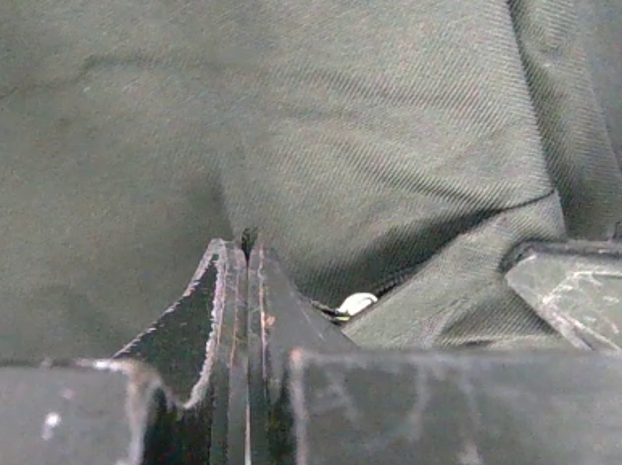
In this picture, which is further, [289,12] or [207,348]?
[289,12]

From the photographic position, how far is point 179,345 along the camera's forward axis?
0.09 meters

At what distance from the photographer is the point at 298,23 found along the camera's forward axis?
0.18 metres

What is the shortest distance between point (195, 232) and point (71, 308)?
5.3cm

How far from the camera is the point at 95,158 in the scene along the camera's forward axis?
0.20m

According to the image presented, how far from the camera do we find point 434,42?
0.18m

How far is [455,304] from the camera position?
187 mm

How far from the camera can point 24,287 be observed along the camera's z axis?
21.4 cm

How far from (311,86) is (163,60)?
0.153 feet

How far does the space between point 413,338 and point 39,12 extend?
0.15m

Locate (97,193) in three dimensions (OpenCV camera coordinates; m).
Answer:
(-0.070, -0.013, 0.203)

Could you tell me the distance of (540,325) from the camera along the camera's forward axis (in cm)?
18.3

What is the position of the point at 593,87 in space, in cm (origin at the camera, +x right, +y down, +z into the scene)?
(9.2, -4.8, 21.0)

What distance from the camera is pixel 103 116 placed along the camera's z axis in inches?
7.68

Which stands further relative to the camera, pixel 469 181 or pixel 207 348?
pixel 469 181

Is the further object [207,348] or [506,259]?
[506,259]

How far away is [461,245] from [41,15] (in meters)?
0.14

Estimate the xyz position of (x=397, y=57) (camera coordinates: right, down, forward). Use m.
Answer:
(0.025, -0.051, 0.181)

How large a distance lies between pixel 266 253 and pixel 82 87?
9.9 centimetres

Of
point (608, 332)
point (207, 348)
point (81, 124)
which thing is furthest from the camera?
point (81, 124)

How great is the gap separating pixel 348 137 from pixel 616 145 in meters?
0.09

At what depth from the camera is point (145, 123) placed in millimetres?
195

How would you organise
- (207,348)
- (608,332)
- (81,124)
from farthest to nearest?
(81,124) > (608,332) > (207,348)
